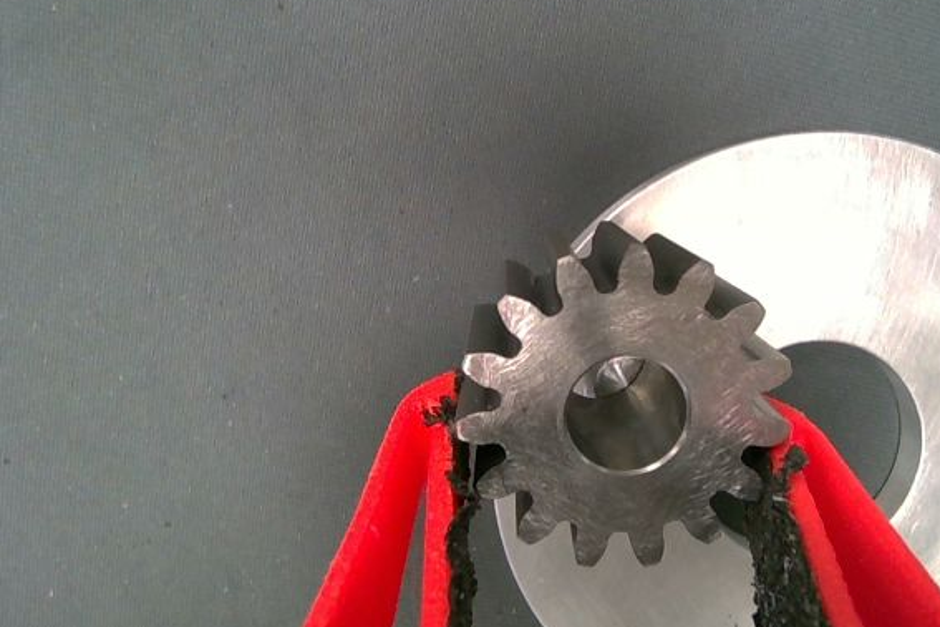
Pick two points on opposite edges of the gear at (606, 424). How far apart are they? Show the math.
Real span ≈ 3.7 cm
Endpoints: (561, 521), (688, 253)
Span in pixels = √((688 − 561)² + (521 − 253)²) = 297 px
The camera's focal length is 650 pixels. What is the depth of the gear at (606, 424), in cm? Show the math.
Depth = focal length × real span ÷ span in pixels = 650 × 3.7 ÷ 297 = 8.1 cm
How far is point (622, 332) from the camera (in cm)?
7.6
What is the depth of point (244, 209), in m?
0.125
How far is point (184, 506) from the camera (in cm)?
13.2
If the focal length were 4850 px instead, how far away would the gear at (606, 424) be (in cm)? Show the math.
Depth = focal length × real span ÷ span in pixels = 4850 × 3.7 ÷ 297 = 60.4 cm
